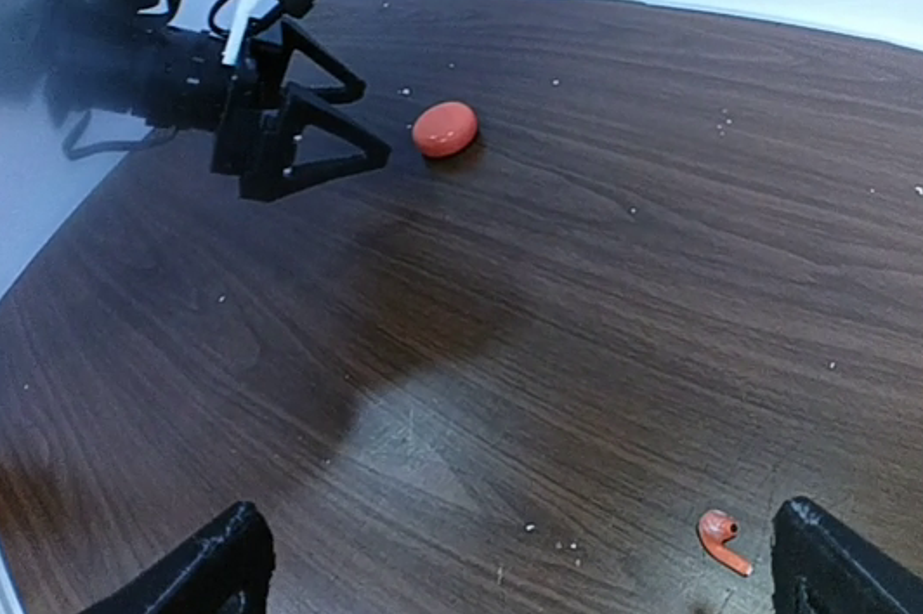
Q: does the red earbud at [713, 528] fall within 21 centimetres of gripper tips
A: yes
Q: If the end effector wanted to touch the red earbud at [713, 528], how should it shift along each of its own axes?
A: right 8.0 centimetres, down 10.7 centimetres and forward 8.2 centimetres
